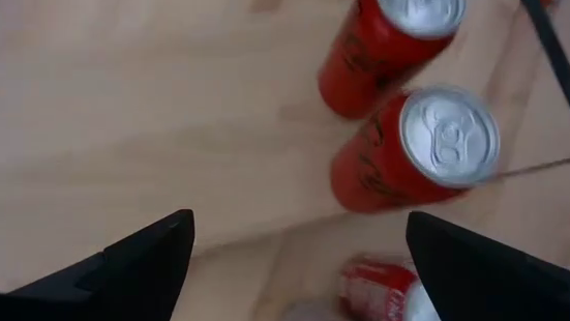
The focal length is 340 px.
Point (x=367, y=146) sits 21 cm from the camera.
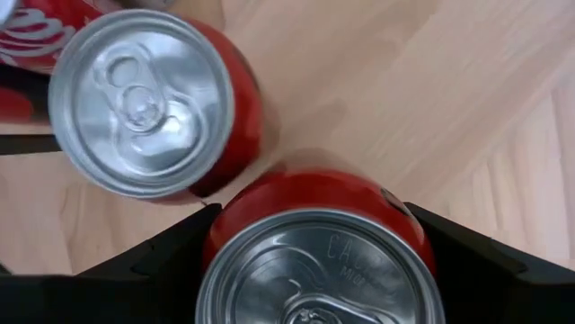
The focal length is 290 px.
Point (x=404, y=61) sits 20 cm from the camera.
